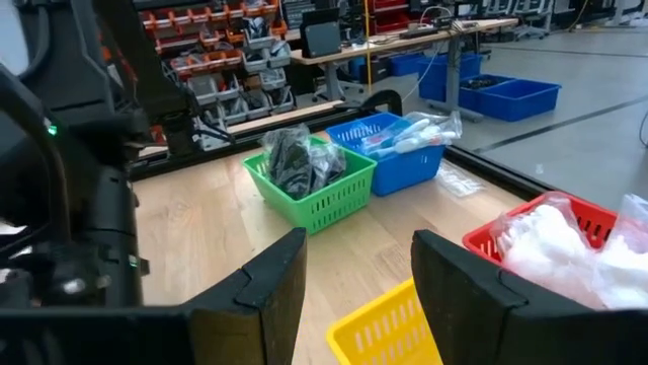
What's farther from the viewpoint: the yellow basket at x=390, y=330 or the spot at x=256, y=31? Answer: spot at x=256, y=31
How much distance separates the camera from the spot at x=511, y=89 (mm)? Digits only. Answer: 2938
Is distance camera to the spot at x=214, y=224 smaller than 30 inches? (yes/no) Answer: yes
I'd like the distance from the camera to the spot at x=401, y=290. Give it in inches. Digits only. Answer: 8.5
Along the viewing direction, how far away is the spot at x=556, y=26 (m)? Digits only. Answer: 5.444
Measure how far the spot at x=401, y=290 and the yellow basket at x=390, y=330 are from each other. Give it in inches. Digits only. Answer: 1.1
